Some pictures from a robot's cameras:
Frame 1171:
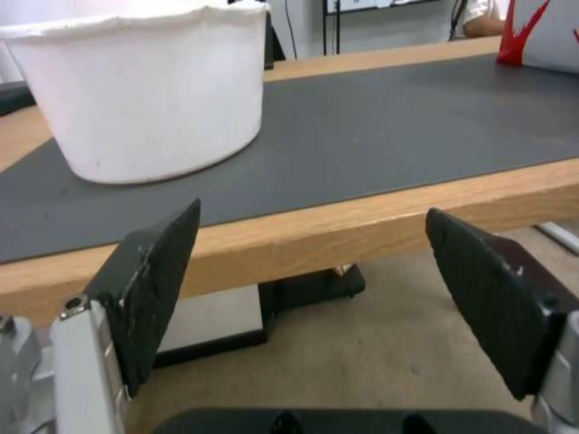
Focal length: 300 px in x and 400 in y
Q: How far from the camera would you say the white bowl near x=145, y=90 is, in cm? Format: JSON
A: {"result_cm": 20.0}
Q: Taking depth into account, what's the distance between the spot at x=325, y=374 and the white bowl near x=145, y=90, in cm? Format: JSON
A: {"result_cm": 92.4}
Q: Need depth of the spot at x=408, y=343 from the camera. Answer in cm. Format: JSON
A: {"result_cm": 103.1}
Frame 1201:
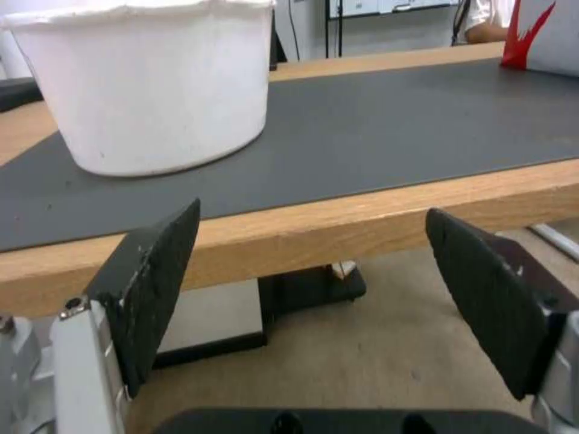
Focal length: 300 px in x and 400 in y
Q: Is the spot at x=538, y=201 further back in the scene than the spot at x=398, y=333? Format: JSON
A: {"result": false}
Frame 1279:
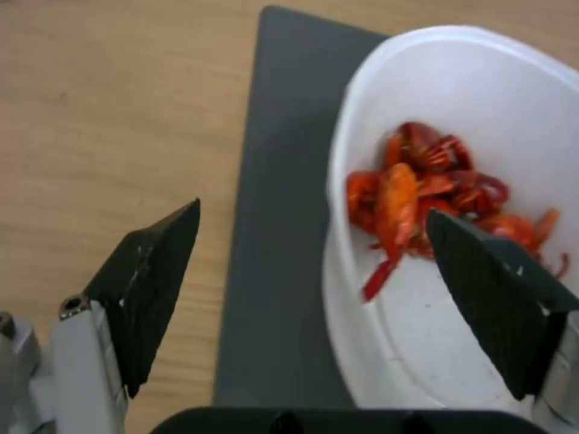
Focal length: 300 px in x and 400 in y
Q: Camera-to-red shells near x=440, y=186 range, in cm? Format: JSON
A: {"result_cm": 22.0}
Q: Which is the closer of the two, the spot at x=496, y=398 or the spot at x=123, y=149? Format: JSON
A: {"result": "spot at x=496, y=398"}
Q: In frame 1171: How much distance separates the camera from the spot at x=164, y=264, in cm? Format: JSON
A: {"result_cm": 9.6}
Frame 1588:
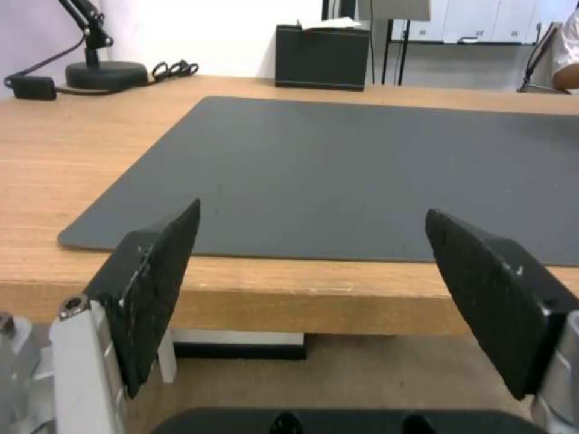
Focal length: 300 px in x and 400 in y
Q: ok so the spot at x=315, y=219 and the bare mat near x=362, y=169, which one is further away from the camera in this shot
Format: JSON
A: {"result": "bare mat near x=362, y=169"}
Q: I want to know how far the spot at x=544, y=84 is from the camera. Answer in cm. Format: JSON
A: {"result_cm": 176.0}
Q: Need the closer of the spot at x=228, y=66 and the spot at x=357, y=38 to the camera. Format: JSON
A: {"result": "spot at x=357, y=38"}
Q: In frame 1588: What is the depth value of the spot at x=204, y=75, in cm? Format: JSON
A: {"result_cm": 73.6}
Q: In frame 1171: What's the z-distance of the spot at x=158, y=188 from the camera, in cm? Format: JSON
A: {"result_cm": 22.8}
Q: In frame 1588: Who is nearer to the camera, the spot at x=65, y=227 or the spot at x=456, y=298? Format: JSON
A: {"result": "spot at x=456, y=298"}
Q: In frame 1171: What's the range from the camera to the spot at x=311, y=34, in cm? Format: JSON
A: {"result_cm": 278.2}
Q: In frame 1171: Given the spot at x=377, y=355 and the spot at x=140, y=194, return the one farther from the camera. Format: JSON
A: {"result": "spot at x=377, y=355"}
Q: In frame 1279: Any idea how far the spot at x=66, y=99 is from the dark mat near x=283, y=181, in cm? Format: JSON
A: {"result_cm": 19.4}
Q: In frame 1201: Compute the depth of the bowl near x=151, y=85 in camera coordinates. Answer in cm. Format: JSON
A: {"result_cm": 19.9}
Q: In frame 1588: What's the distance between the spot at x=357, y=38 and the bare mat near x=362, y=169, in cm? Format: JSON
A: {"result_cm": 41.1}
